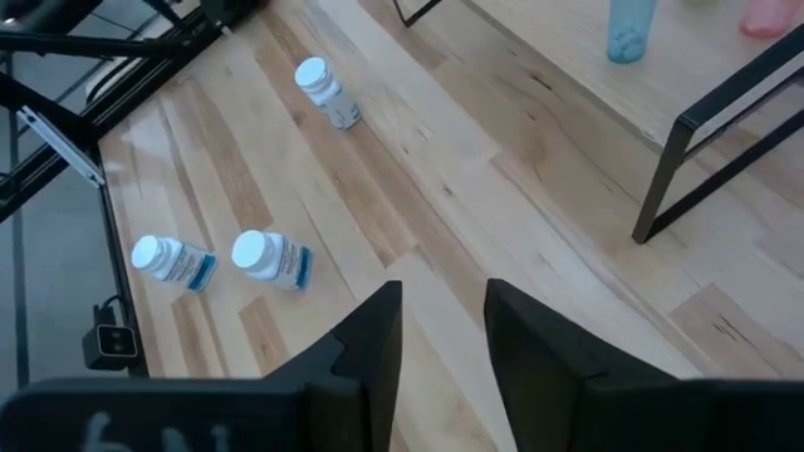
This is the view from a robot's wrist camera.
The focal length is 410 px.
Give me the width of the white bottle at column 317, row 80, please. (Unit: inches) 1.4 inches
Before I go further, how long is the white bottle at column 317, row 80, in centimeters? 9.0 centimeters
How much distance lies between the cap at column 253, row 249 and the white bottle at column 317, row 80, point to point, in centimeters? 19.8 centimeters
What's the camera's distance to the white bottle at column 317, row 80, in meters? 0.447 meters
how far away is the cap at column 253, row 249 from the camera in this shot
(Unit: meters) 0.393 meters
